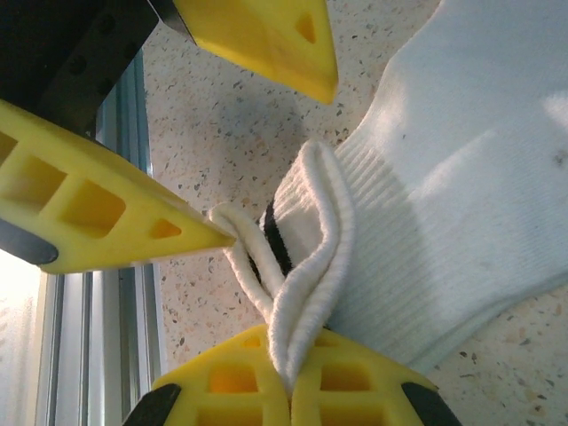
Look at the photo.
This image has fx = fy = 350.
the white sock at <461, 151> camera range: 10.4 cm.
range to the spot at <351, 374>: 7.0 cm.
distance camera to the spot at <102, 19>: 10.8 cm.
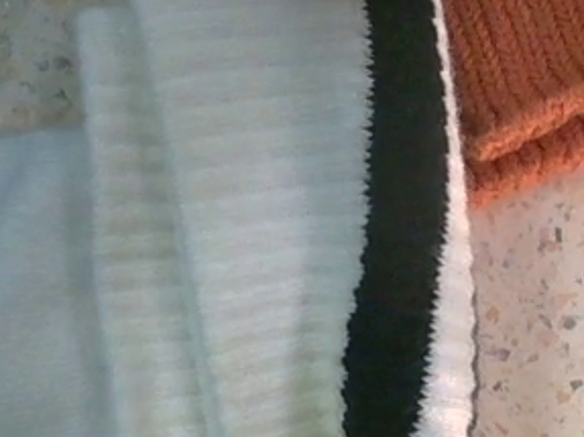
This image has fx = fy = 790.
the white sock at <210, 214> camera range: 9.1 cm.
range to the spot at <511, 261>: 11.4 cm.
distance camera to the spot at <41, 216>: 11.4 cm.
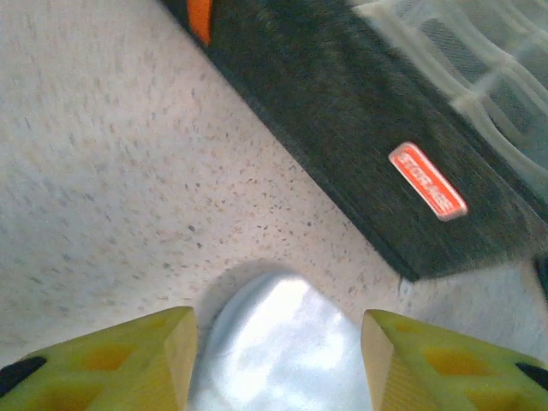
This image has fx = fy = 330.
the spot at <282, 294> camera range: 20.6 cm.
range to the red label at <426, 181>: 17.8 cm.
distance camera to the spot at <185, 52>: 25.4 cm.
